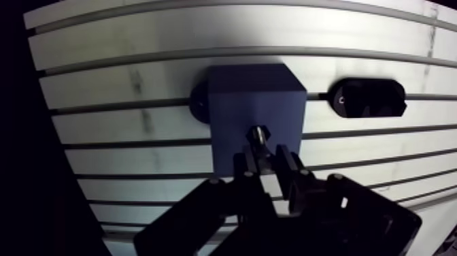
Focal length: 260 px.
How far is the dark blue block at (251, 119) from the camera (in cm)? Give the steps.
True size: about 7.2 cm
Edge pixels: (210, 121), (302, 117)
Size in the image = sqrt((302 - 210)^2 + (121 - 117)^2) = 92 px
Depth = focal length * true size / size in the image = 260 * 7.2 / 92 = 20.3 cm
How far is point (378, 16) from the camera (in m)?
0.216
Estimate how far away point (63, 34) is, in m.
0.222
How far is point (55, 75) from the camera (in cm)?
24.6
